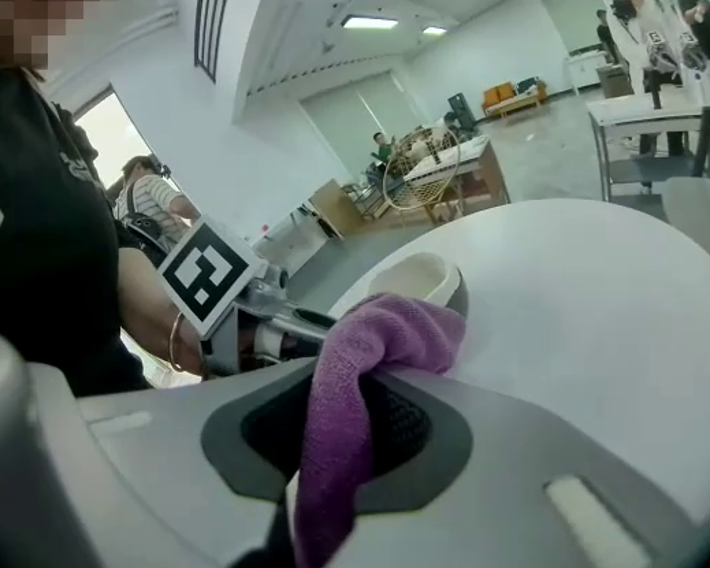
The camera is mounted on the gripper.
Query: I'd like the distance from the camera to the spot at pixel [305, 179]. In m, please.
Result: 3.009
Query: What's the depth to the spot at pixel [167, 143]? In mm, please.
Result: 1791
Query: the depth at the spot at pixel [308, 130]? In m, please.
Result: 2.899
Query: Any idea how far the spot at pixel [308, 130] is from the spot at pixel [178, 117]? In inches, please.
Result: 81.8
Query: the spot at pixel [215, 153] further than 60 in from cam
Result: Yes
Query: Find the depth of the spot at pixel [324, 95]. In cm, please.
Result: 297.8
